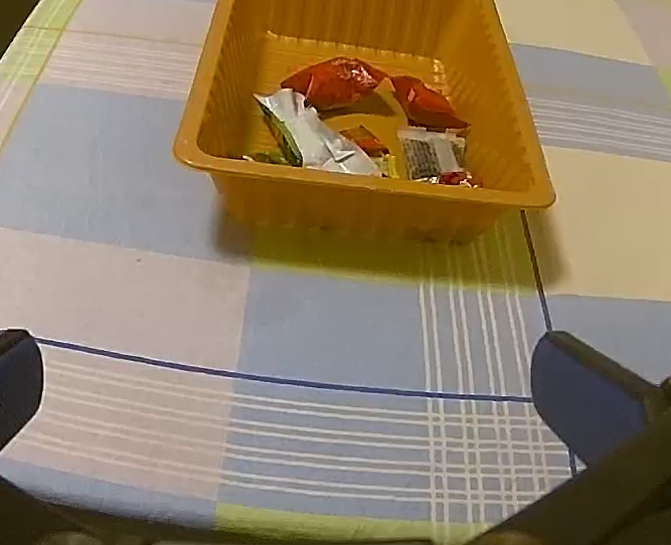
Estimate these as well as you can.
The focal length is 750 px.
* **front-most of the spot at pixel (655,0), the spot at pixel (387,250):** The spot at pixel (387,250)
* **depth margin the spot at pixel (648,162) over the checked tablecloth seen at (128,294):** 0.147m
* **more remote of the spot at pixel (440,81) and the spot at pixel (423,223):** The spot at pixel (440,81)
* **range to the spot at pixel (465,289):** 0.448m
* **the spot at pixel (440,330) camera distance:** 0.426m
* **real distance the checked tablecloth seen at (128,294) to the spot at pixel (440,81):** 0.320m
